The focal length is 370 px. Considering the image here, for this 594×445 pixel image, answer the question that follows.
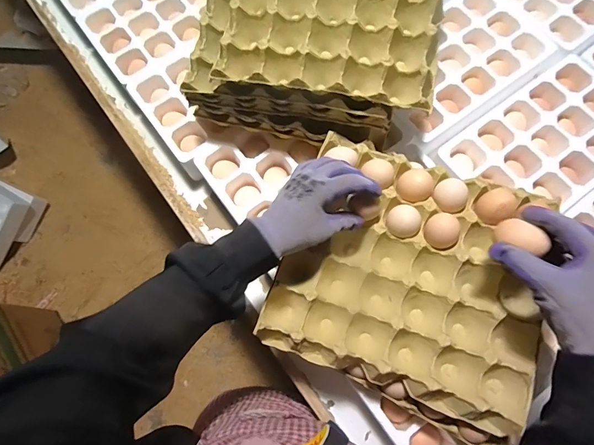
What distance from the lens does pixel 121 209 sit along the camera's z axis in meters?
1.56

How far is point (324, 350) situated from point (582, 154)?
507mm

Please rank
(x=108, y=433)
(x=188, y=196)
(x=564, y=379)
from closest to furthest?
(x=108, y=433) → (x=564, y=379) → (x=188, y=196)

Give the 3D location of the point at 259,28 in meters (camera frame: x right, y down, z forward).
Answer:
(-0.049, -0.254, 0.492)

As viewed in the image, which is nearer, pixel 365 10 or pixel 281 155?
pixel 365 10

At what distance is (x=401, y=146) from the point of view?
578mm

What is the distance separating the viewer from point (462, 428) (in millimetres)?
409

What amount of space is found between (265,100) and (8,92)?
188.1cm

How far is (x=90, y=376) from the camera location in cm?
28.2

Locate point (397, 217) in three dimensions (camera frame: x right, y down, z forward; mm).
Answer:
(121, -5, 442)

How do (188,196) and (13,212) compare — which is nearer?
(188,196)

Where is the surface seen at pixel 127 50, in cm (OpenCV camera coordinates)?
(-29.7, -30.1, 65.2)

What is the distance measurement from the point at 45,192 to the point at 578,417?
1894mm

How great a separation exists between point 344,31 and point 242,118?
7.04 inches

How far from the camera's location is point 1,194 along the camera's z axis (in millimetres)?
1393

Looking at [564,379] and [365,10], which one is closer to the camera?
[564,379]

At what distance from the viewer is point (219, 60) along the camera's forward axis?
0.49m

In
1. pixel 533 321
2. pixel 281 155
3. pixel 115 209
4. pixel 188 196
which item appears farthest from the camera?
pixel 115 209

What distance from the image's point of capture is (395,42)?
47.9 centimetres

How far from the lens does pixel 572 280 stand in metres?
0.32

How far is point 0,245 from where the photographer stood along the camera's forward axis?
4.580 feet

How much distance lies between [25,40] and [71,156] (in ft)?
2.16

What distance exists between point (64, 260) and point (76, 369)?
1.44m
